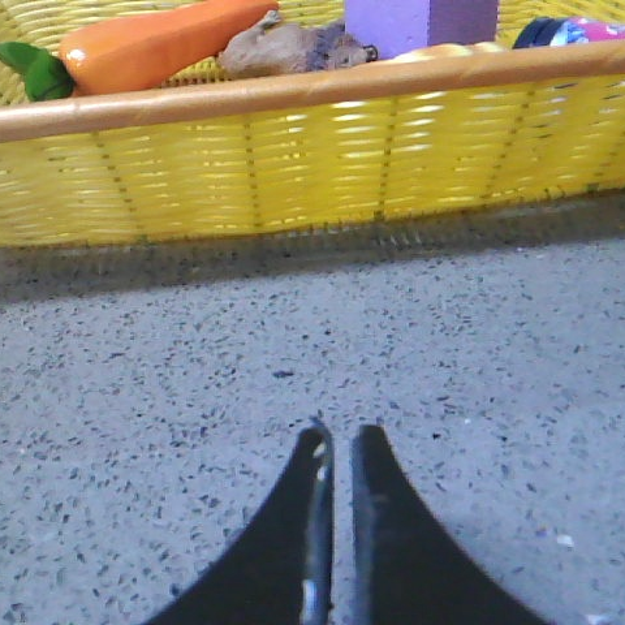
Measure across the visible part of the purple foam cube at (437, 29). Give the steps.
True size: about 8.2 cm
Endpoints: (347, 29), (495, 29)
Size in pixels = 495 - 347 = 148 px
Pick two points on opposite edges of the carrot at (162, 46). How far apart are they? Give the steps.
True size: about 10.4 cm
Endpoints: (65, 66), (242, 31)
Size in pixels = sqrt((242 - 65)^2 + (66 - 31)^2) = 180 px
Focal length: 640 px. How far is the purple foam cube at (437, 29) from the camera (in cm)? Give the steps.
Distance = focal length * true size / size in pixels = 640 * 8.2 / 148 = 35.5 cm
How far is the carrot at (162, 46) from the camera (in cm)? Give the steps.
Distance = focal length * true size / size in pixels = 640 * 10.4 / 180 = 37.0 cm
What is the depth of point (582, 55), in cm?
18.9
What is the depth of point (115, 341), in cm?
21.0
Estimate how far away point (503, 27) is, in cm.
42.3
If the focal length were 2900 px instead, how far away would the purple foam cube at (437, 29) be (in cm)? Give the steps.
Distance = focal length * true size / size in pixels = 2900 * 8.2 / 148 = 160.7 cm
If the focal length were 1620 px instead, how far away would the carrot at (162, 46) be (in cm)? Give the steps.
Distance = focal length * true size / size in pixels = 1620 * 10.4 / 180 = 93.6 cm
